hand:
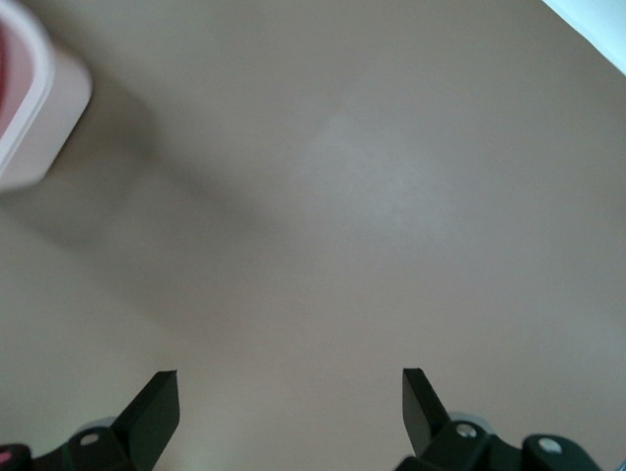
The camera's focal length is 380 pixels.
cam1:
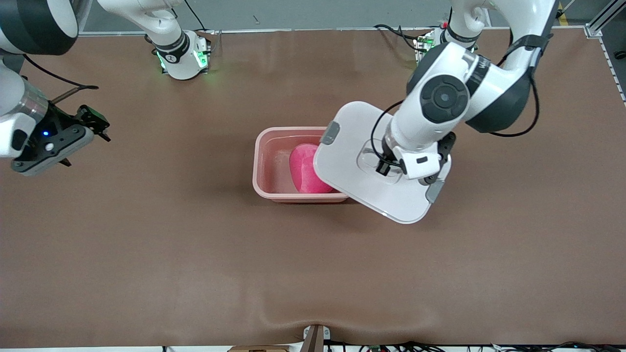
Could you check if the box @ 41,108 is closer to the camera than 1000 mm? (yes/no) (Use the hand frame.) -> Yes
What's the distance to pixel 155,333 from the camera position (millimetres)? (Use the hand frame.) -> 595
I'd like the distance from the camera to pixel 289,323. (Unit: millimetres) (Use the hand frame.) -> 597
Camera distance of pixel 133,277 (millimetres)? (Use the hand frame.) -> 577
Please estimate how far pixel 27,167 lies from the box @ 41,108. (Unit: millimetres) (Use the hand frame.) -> 112
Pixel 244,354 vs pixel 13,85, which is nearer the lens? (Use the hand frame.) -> pixel 13,85
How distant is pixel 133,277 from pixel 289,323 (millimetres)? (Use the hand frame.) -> 247
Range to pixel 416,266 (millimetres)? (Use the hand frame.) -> 585
